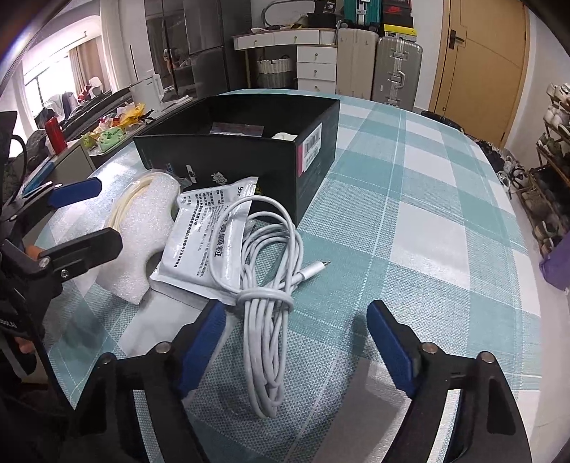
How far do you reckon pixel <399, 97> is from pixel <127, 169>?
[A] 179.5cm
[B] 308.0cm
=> A
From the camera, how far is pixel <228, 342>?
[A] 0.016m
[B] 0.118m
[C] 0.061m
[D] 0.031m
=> B
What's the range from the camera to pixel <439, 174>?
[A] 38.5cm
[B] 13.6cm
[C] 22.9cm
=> C
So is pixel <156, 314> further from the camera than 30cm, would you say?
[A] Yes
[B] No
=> B
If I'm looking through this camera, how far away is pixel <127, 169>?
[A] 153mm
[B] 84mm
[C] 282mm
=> C
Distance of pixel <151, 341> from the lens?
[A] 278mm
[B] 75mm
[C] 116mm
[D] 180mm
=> C
